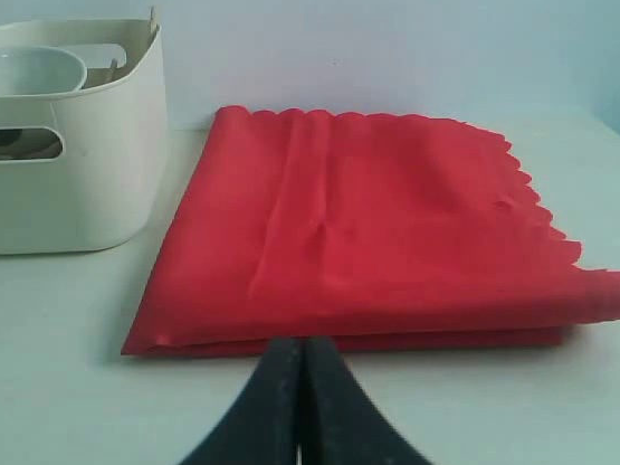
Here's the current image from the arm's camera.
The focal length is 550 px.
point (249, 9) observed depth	24.3 inches
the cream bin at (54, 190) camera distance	16.8 inches
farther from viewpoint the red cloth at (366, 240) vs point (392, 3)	Point (392, 3)
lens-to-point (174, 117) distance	27.2 inches
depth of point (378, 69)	26.2 inches
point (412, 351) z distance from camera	14.8 inches
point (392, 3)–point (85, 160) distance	15.4 inches
